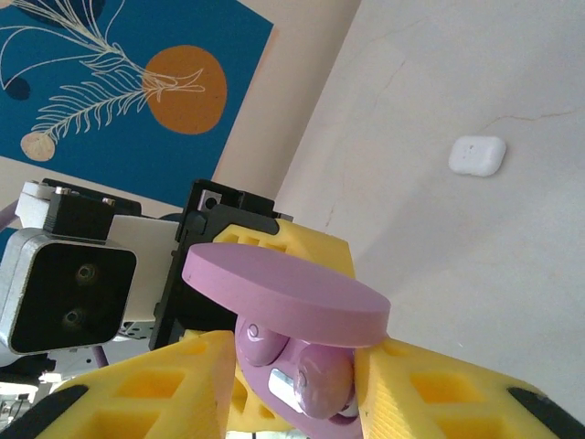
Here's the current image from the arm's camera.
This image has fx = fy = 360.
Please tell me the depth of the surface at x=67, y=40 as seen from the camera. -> 0.577 metres
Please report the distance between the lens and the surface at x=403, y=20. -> 0.588 metres
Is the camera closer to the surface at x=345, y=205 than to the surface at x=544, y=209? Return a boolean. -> false
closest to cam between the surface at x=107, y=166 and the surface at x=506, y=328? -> the surface at x=506, y=328
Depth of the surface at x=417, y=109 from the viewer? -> 0.510 metres
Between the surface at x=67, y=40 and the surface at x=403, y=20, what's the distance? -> 0.552 metres
